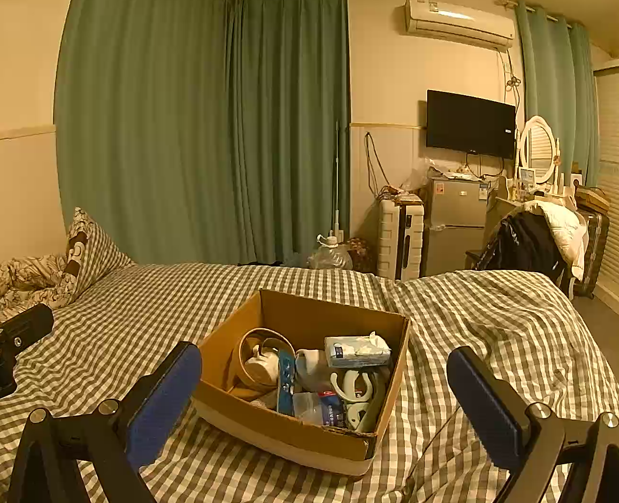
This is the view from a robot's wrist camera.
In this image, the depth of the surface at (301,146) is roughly 83.0 in.
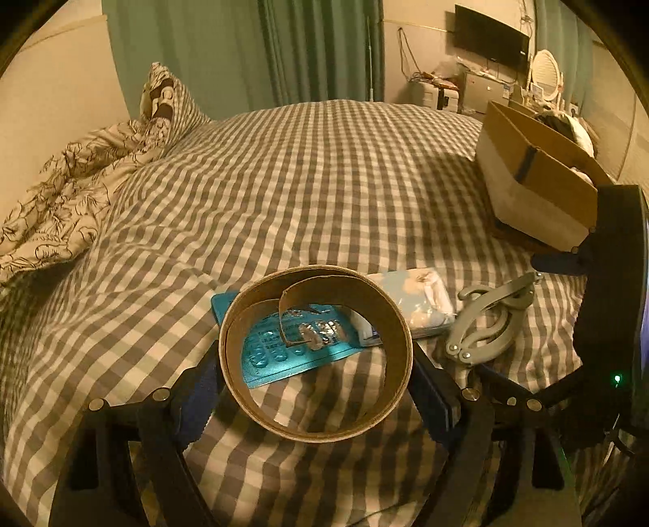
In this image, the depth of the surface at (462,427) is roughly 2.3 in.
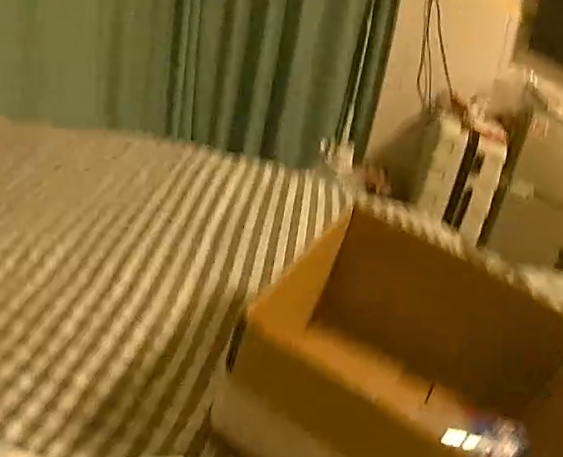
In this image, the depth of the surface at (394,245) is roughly 15.3 in.
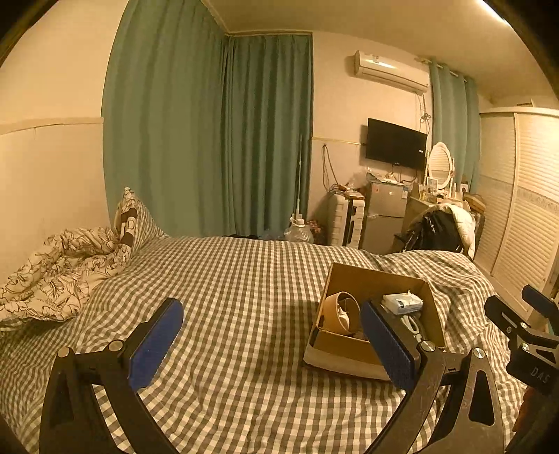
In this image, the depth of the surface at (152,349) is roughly 2.9 in.
